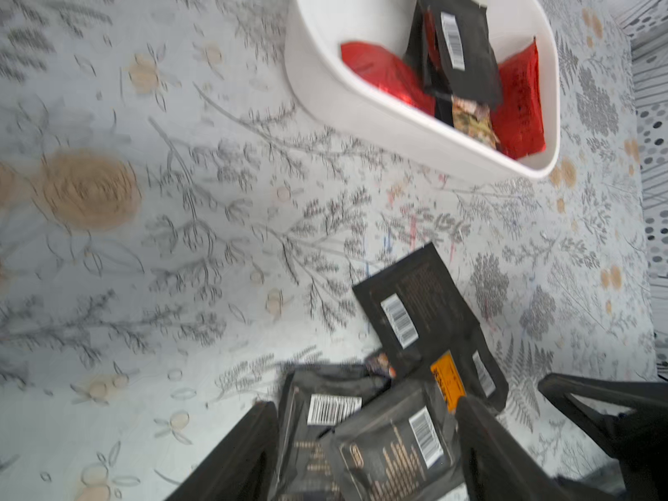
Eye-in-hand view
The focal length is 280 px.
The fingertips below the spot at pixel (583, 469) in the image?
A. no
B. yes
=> A
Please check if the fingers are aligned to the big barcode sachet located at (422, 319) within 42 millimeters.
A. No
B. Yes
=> A
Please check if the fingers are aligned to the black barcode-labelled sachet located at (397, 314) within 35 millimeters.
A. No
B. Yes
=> A
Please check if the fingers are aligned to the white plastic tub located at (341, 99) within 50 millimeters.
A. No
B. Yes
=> A
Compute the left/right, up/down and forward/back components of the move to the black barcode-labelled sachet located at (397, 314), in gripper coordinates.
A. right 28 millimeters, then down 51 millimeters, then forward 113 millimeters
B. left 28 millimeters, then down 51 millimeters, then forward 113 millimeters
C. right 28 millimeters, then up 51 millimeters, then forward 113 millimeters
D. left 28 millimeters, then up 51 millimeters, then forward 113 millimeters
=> A
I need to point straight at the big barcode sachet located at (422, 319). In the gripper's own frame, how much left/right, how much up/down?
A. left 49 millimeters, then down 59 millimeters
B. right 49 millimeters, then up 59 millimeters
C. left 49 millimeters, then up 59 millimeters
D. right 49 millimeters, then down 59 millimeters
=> D
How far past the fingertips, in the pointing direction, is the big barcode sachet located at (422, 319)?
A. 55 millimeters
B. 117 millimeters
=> B
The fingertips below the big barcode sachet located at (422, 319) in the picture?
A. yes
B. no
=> A
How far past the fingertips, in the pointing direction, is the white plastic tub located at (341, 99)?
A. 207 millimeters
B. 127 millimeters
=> B
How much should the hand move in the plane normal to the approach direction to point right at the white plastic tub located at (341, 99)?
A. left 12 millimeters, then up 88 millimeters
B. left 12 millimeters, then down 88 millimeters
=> A
